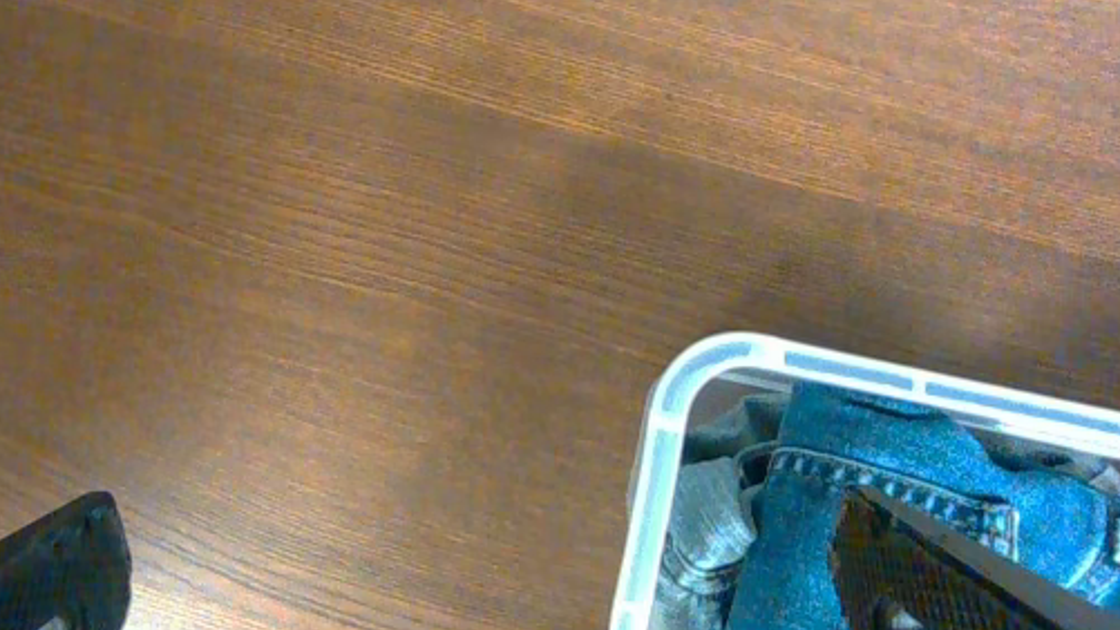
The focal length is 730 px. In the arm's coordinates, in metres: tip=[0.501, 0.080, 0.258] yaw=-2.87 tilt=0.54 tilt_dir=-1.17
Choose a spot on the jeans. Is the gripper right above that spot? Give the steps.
Jeans: at (1042, 503)
Where the gripper would land: (523, 384)
Error right in the image: about 0.167 m
Error up in the image: about -0.027 m
Image right, in the arm's axes = (cos(yaw), sin(yaw)) = (cos(-2.87), sin(-2.87)) = (-0.963, -0.268)
Image up, in the arm's axes = (-sin(yaw), cos(yaw)) = (0.268, -0.963)
Move = error right * image right + error up * image up = 0.167 * (-0.963, -0.268) + (-0.027) * (0.268, -0.963) = (-0.168, -0.019) m
New position = tip + move = (0.501, 0.080) + (-0.168, -0.019) = (0.333, 0.061) m
Length of the move = sqrt((-0.168)^2 + (-0.019)^2) = 0.169 m
Lined up (within 0.02 m)? 0.169 >= 0.02, so no
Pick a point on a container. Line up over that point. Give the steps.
Container: at (747, 360)
Where the gripper would land: (523, 384)
Error right in the image: about 0.072 m
Error up in the image: about 0.018 m
Image right, in the arm's axes = (cos(yaw), sin(yaw)) = (cos(-2.87), sin(-2.87)) = (-0.963, -0.268)
Image up, in the arm's axes = (-sin(yaw), cos(yaw)) = (0.268, -0.963)
Move = error right * image right + error up * image up = 0.072 * (-0.963, -0.268) + 0.018 * (0.268, -0.963) = (-0.065, -0.037) m
New position = tip + move = (0.501, 0.080) + (-0.065, -0.037) = (0.436, 0.043) m
Length of the move = sqrt((-0.065)^2 + (-0.037)^2) = 0.075 m
Lined up to begin with (within 0.02 m)? 0.075 >= 0.02, so no
